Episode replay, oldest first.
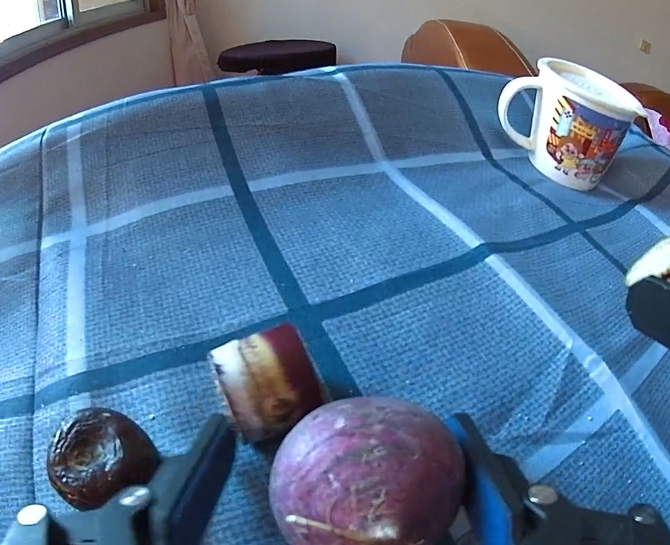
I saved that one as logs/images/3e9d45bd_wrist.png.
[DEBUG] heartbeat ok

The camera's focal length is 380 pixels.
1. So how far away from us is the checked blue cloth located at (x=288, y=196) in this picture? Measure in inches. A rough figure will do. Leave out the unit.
9
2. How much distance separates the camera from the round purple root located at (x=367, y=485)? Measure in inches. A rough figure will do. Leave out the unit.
3
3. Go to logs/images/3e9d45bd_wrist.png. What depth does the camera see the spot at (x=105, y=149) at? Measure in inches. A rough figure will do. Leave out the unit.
8
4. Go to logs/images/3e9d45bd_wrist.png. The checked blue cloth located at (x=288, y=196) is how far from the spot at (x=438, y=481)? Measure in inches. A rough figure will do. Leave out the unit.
7
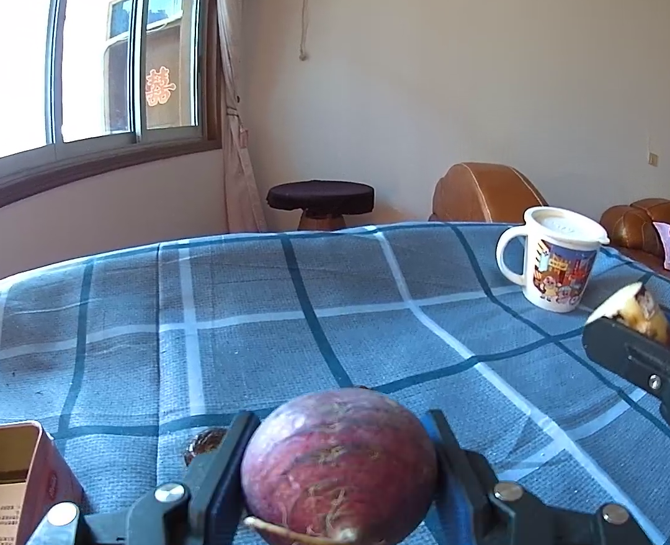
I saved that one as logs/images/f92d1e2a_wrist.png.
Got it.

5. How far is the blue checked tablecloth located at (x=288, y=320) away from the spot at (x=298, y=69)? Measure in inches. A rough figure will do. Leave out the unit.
93
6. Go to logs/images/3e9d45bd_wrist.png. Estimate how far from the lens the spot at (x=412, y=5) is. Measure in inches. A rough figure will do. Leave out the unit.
69
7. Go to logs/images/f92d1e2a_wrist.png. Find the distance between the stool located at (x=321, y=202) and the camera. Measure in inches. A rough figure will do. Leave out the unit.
79
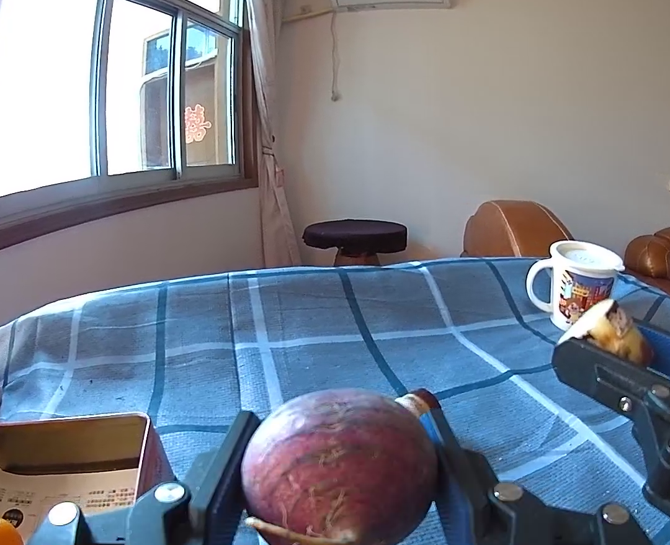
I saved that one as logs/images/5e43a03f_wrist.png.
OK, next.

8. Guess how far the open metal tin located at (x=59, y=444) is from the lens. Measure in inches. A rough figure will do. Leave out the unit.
7
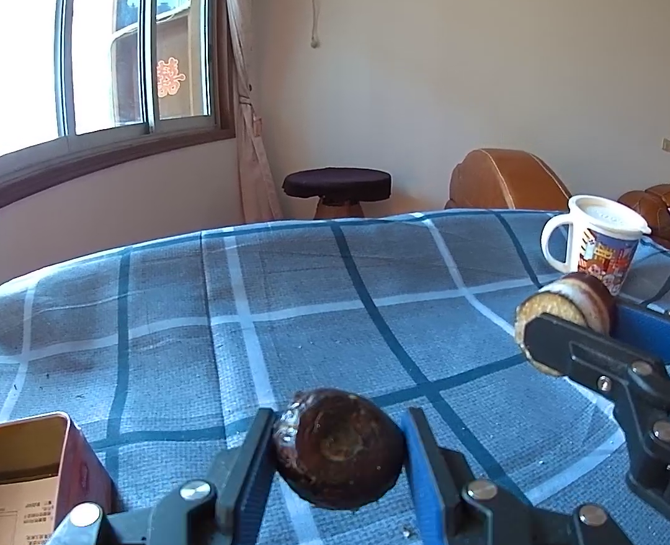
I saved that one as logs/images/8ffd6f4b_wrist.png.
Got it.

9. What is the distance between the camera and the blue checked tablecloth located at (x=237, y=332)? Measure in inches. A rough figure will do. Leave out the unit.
11
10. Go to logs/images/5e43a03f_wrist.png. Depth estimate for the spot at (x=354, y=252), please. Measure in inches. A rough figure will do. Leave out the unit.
83
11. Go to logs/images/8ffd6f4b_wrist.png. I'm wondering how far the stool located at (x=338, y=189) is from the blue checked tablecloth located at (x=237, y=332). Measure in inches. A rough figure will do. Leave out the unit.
69
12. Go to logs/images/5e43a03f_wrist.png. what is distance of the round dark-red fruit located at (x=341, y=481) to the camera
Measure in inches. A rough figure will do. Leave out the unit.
3
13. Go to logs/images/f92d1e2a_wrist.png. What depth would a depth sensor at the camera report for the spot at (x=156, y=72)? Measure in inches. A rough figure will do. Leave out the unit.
67
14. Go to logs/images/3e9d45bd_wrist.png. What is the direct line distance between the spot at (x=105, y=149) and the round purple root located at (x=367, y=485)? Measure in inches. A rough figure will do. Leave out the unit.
10
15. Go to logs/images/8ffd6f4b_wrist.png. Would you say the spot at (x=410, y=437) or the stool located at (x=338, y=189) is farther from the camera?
stool located at (x=338, y=189)
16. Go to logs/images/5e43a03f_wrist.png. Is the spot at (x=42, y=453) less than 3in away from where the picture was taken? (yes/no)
no
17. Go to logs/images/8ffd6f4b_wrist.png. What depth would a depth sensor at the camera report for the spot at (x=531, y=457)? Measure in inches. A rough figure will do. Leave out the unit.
7
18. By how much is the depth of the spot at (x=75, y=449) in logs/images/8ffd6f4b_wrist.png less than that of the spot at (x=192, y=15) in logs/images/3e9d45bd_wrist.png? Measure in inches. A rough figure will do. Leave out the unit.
61
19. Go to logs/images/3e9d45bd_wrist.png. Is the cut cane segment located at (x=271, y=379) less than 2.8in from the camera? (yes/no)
no
